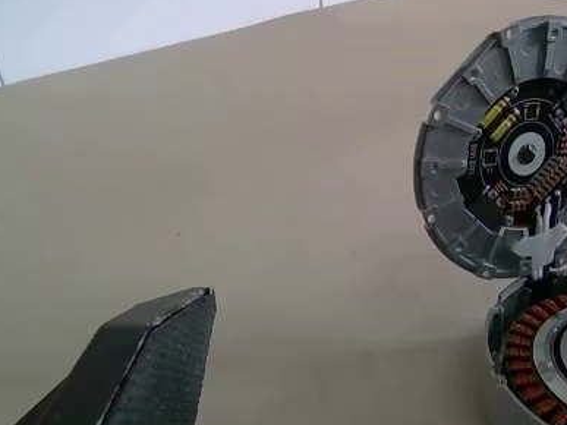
estimated 3D distance, the spot at <126, 408> to the spot at <365, 333> ... 16.8 cm
sensor-to-spot at <185, 409> distance ... 8.6 cm
true distance the spot at <476, 405> to the spot at <494, 106> ... 10.2 cm
